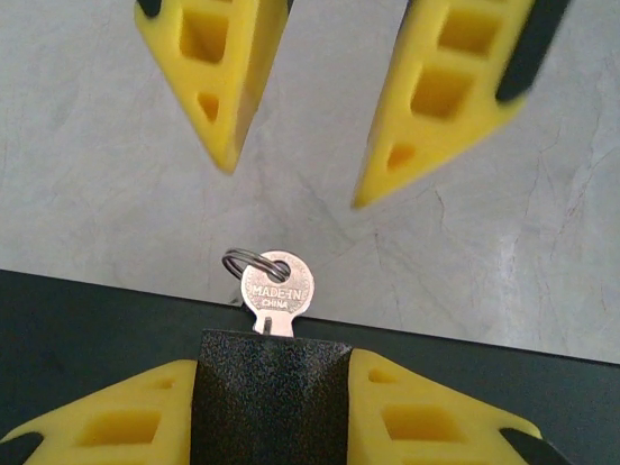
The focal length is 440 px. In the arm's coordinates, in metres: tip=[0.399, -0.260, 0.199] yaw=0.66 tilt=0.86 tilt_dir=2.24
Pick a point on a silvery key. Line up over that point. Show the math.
Silvery key: pixel (275, 286)
Where the gripper would land: (269, 384)
Offset right in the image ≈ 0.002 m
Offset up in the image ≈ 0.020 m
Image right, in the arm's axes = (cos(yaw), sin(yaw)) = (cos(0.66), sin(0.66)) = (0.790, 0.613)
Image up, in the arm's axes = (-sin(yaw), cos(yaw)) = (-0.613, 0.790)
Move = offset right × image right + offset up × image up = 0.002 × (0.790, 0.613) + 0.020 × (-0.613, 0.790) = (-0.011, 0.017) m
New position = tip + move = (0.399, -0.260) + (-0.011, 0.017) = (0.388, -0.243) m
Length of the move = √((-0.011)² + 0.017²) = 0.02025 m
Already lined up (within 0.02 m)? 0.02025 ≥ 0.02, so no
